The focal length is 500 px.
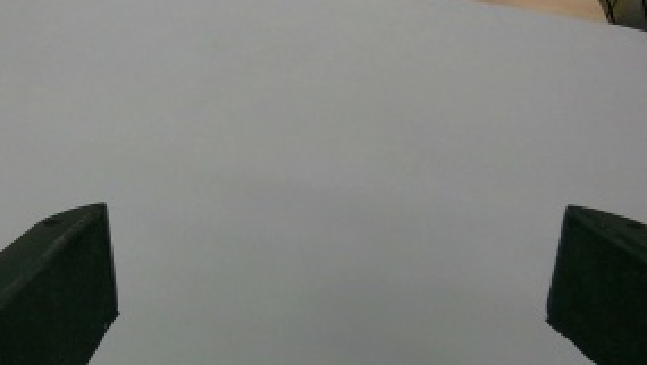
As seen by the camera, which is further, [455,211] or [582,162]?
[582,162]

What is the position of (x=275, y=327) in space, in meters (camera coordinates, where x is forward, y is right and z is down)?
(0.175, -0.017, 0.052)

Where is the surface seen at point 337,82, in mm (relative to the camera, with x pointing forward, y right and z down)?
(279, 7, -56)

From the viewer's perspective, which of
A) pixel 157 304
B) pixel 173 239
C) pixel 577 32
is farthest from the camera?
pixel 577 32

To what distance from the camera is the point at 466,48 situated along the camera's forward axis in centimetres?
31.7

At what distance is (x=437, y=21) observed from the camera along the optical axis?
337mm

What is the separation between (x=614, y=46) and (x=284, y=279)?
0.282m

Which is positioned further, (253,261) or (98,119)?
(98,119)

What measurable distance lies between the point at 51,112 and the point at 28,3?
11.7 cm

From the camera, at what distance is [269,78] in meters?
0.275

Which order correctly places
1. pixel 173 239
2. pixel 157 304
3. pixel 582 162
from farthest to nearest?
1. pixel 582 162
2. pixel 173 239
3. pixel 157 304

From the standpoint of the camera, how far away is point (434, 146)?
25.1 centimetres

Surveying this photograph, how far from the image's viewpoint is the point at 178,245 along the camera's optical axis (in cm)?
19.4

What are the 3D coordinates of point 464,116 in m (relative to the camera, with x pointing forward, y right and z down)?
(0.269, 0.074, -0.035)

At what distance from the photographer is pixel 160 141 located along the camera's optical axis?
0.233 meters

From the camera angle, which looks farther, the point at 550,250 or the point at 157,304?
the point at 550,250

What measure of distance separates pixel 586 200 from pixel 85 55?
272 mm

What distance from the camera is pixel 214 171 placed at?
0.224 meters

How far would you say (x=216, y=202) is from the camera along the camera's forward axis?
0.692 feet

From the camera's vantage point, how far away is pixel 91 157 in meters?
0.221

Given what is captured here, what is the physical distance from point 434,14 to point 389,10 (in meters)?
0.031

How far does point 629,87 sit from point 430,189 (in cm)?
16.3
